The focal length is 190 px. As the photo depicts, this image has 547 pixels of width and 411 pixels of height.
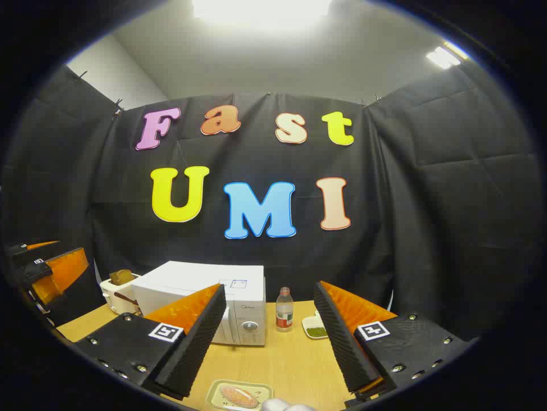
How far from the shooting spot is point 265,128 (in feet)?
3.122

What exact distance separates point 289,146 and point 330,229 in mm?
535

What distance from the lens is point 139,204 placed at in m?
0.782

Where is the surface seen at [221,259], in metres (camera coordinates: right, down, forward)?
(-0.244, 0.286, 0.797)

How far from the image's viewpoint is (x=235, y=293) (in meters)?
0.437

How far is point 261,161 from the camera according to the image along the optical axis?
90.4 centimetres

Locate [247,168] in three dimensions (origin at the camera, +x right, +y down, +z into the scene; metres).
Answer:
(-0.129, -0.213, 0.890)

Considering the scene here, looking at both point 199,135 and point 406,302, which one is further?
point 199,135

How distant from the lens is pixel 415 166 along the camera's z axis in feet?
2.278

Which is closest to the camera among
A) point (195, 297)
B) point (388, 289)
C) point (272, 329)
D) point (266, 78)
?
point (195, 297)

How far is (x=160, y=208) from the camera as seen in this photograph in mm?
800

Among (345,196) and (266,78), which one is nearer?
(345,196)

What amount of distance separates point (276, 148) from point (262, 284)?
75.2 centimetres

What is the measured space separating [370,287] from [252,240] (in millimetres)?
704

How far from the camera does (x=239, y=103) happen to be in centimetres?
98.9

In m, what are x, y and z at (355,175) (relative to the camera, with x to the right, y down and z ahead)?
(0.461, -0.193, 0.942)

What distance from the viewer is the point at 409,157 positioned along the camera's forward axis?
0.733 metres

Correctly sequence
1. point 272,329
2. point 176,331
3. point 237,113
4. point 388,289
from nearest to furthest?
point 176,331, point 272,329, point 388,289, point 237,113

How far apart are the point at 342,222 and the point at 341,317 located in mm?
846

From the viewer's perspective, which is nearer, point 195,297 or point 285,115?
point 195,297

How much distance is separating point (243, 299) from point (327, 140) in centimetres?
99.7

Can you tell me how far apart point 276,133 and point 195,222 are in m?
0.688

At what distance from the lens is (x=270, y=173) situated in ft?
2.938
